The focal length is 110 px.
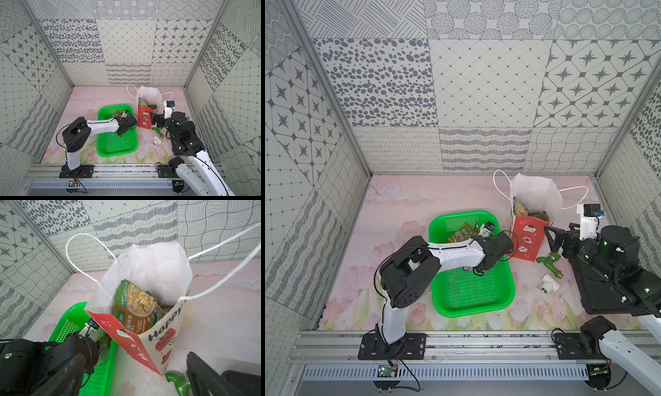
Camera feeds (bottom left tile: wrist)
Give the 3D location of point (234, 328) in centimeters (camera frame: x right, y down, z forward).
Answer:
(31.5, 8.6, 32.2)

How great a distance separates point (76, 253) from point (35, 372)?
28.49 inches

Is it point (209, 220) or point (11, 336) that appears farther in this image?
point (11, 336)

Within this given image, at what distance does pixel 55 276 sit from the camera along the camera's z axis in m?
0.812

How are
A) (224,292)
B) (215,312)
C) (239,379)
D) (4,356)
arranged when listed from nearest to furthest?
(4,356) → (239,379) → (215,312) → (224,292)

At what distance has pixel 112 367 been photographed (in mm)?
315

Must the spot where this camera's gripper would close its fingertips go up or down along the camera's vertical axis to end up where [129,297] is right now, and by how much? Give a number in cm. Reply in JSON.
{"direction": "up", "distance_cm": 5.1}

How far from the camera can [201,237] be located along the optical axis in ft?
1.527

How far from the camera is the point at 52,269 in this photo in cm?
79.4

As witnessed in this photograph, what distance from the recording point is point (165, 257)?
0.252 metres

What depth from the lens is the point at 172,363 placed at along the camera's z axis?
1.067 feet

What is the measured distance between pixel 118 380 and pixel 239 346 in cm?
36.3

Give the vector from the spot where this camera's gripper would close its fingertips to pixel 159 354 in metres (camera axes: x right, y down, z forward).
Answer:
(0.050, 0.048, 0.107)

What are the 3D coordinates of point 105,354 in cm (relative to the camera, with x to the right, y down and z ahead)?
(-8.6, 18.4, 39.2)

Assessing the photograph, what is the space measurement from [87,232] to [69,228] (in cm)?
11.3

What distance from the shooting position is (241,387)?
8.29 inches

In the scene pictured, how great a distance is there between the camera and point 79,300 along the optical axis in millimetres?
653

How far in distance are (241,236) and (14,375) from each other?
753 mm

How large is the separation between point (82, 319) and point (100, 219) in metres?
0.456

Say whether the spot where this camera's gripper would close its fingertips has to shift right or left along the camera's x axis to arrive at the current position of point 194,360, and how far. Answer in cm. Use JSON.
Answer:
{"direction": "right", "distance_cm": 4.5}

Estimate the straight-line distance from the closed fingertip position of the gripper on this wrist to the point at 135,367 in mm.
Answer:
301

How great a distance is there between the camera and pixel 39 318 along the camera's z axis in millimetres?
676

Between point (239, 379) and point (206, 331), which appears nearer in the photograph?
point (239, 379)

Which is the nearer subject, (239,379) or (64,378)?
(64,378)

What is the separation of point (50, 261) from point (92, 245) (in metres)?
0.348

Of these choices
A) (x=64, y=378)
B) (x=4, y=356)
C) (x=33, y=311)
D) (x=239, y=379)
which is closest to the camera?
(x=64, y=378)

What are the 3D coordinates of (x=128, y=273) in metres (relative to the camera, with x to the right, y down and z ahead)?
(-0.006, -0.063, 0.295)
